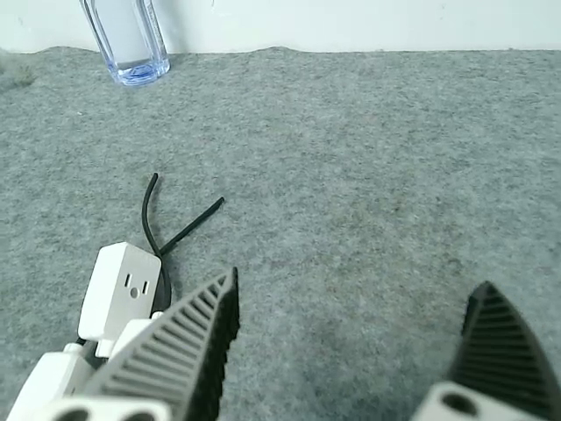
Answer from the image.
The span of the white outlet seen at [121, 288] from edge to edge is 0.033 m.
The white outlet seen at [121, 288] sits 0.204 m from the camera.
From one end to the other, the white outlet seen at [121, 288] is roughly 0.057 m.
